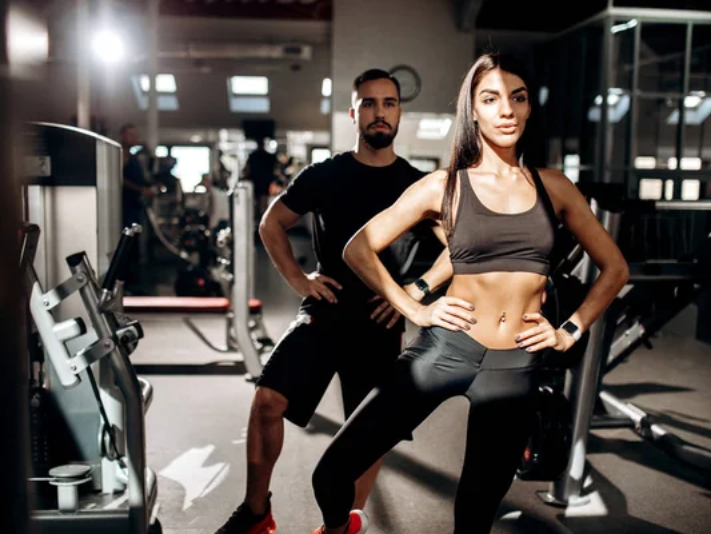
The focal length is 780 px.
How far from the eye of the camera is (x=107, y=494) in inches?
105

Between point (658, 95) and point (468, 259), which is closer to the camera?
point (468, 259)

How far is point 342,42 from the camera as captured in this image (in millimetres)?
11467

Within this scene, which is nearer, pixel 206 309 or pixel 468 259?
pixel 468 259

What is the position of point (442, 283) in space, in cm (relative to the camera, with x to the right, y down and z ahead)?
(24, 5, 219)

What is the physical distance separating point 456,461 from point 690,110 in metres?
15.1

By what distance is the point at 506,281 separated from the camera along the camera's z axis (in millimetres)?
1818

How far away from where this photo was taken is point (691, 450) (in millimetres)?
3413

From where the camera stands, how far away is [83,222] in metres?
2.72

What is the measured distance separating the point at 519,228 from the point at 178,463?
82.7 inches

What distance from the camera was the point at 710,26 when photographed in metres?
10.5

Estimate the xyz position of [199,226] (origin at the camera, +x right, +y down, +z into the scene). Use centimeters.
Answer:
(-156, -41, 776)

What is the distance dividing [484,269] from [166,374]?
3483mm

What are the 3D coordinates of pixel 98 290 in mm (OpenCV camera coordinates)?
(-762, 69, 2298)

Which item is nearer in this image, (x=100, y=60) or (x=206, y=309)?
(x=206, y=309)

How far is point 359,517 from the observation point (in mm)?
2231

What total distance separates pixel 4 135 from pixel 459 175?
129cm

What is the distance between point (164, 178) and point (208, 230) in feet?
4.83

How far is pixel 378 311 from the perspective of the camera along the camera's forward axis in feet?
7.50

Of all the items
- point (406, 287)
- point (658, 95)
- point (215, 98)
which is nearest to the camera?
point (406, 287)

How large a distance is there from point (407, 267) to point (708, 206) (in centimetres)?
151

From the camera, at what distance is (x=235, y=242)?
466 cm

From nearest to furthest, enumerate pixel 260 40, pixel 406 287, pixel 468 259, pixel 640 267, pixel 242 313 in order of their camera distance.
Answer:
1. pixel 468 259
2. pixel 406 287
3. pixel 640 267
4. pixel 242 313
5. pixel 260 40
